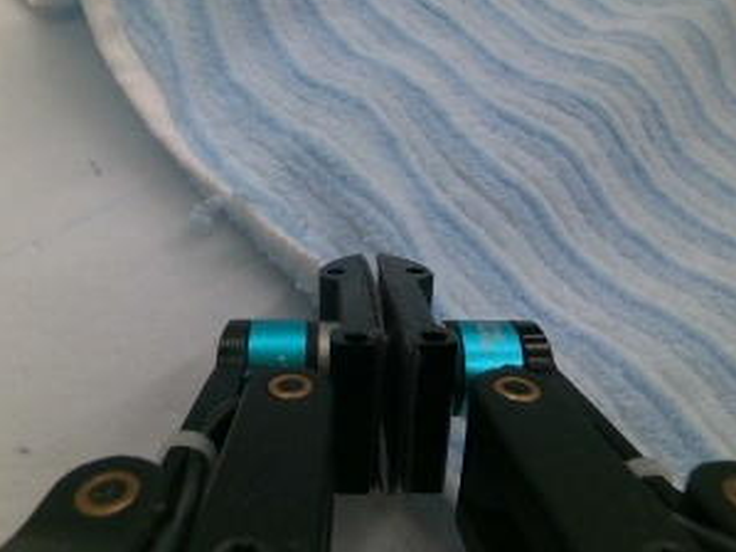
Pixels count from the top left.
How far is the surface at (331,388) from where the picture was taken?
(1) 3.5 centimeters
(2) 7.1 centimeters
-> 2
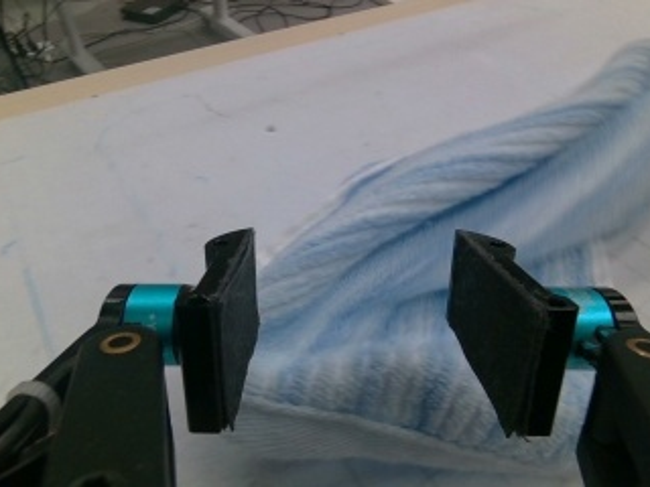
How far is the surface at (305,78) from where the picture was taken?
(1) 14.2 centimeters
(2) 31.2 centimeters
(3) 68.4 centimeters
-> 2
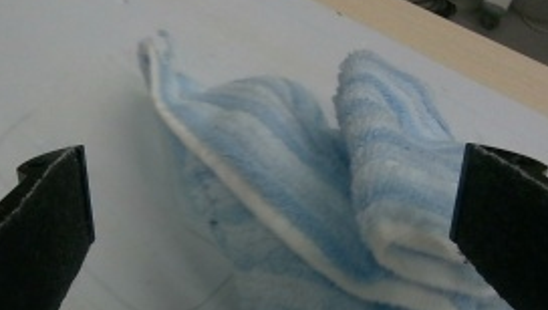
How far is the surface at (526,39) from where the picture was taken?
(1) 83.1 centimeters
(2) 137.8 centimeters
-> 2
